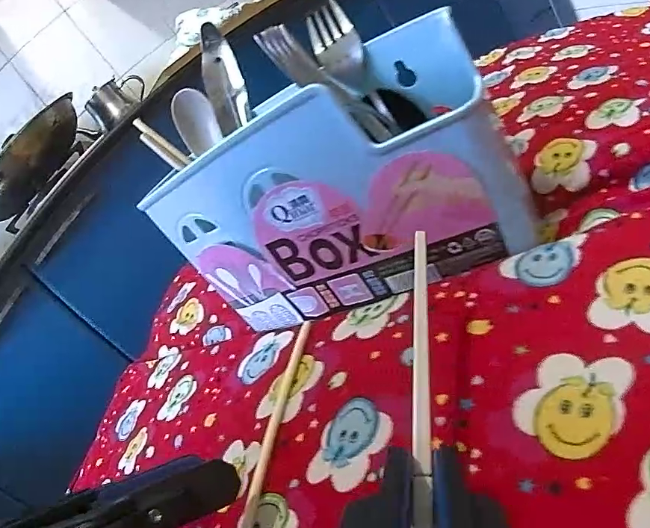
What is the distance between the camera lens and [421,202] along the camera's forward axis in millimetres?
193

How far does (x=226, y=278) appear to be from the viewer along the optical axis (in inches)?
10.32

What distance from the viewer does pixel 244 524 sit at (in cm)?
17.1

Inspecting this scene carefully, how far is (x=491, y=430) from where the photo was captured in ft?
0.43

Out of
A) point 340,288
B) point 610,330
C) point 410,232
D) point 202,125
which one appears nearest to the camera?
point 610,330

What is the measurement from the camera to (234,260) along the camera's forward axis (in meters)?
0.25

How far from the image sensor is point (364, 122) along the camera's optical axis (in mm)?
220

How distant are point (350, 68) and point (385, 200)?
0.261 ft

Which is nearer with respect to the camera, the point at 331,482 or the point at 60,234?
the point at 331,482

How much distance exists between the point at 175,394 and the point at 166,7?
124.7cm

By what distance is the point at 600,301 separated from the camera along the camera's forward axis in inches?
5.52

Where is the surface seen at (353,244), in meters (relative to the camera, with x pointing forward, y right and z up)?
(0.216, 0.013, 0.009)

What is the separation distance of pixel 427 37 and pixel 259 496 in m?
0.22

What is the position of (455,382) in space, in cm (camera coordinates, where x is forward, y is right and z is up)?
(15.5, 4.6, -4.2)

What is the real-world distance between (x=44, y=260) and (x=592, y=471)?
801mm

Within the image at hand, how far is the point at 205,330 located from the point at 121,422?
0.353ft

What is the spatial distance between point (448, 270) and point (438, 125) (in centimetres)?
7.3

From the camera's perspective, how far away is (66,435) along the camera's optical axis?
0.71m

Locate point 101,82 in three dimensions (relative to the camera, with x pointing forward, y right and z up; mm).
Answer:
(1101, -635, 519)

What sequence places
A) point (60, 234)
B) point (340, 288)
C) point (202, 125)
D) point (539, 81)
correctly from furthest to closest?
point (60, 234) → point (539, 81) → point (202, 125) → point (340, 288)

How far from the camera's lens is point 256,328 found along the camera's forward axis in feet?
0.96

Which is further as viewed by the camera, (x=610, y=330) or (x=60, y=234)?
(x=60, y=234)

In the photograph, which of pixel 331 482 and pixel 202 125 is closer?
pixel 331 482
